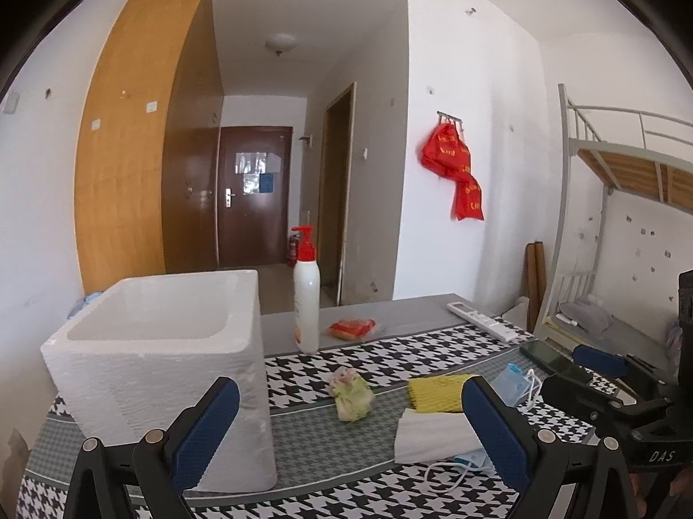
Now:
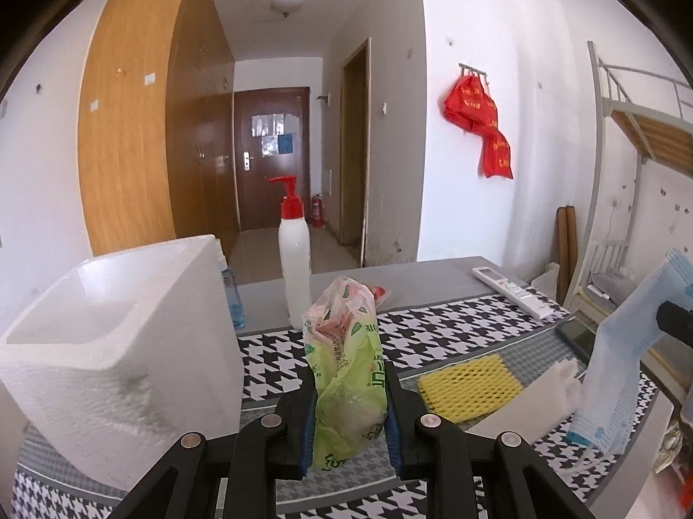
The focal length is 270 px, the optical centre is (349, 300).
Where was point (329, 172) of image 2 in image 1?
[308, 213]
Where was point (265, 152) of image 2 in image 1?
[246, 190]
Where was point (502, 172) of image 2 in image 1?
[473, 214]
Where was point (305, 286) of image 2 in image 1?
[316, 318]
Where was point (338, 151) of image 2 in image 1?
[317, 193]
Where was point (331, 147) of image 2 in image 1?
[311, 189]
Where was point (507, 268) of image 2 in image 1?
[479, 304]
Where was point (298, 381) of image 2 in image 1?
[314, 393]
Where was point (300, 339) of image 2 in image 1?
[310, 361]
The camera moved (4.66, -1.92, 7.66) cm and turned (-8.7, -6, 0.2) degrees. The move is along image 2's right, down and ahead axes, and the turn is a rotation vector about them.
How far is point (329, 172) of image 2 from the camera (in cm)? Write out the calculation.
In image 1: (308, 213)
Lens distortion: too large to triangulate
Depth by eye: about 298.0 cm
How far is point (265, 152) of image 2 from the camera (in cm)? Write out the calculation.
In image 1: (246, 190)
Lens distortion: too large to triangulate
Depth by eye: about 310.8 cm
